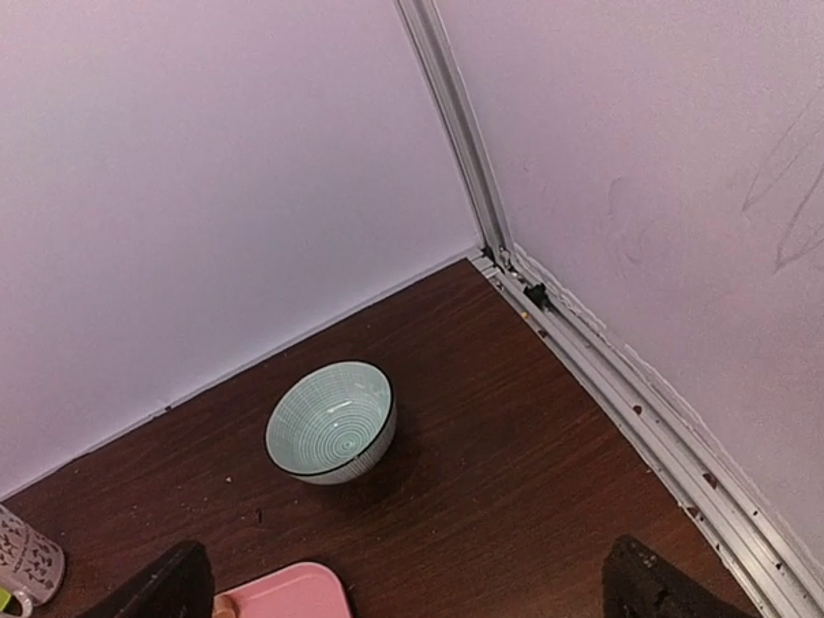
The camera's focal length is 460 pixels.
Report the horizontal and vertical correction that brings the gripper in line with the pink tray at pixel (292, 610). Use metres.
left 0.079 m, down 0.220 m
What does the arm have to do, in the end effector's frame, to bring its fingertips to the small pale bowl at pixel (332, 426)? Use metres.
left 0.059 m, down 0.146 m, forward 0.254 m
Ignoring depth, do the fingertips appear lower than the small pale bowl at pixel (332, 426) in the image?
yes
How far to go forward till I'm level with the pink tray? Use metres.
0.117 m
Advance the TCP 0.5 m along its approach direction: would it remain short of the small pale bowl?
no
